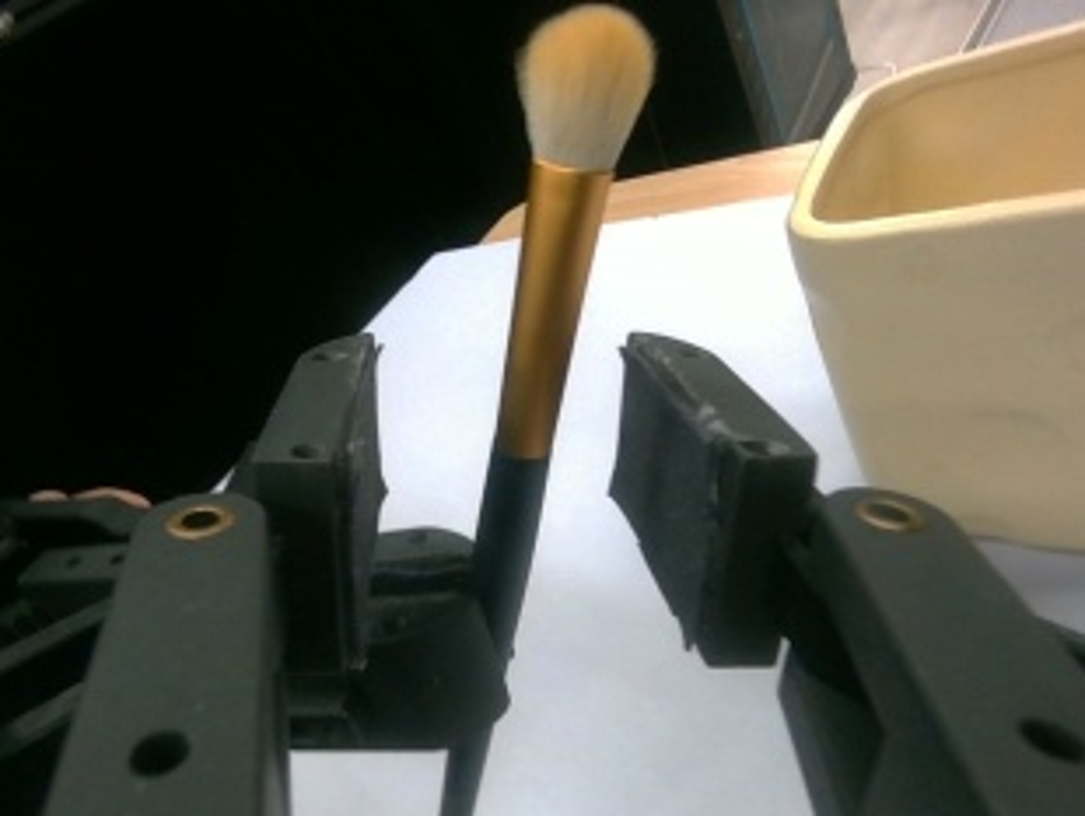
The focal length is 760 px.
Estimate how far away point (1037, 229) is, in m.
0.146
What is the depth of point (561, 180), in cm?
7.8
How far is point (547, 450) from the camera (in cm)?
9.4
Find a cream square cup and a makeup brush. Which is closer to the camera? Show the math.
Cream square cup: pixel (992, 211), depth ≈ 15.0 cm
Makeup brush: pixel (586, 61), depth ≈ 7.1 cm
Compare the depths: 7.1 < 15.0
Closer to the camera: makeup brush
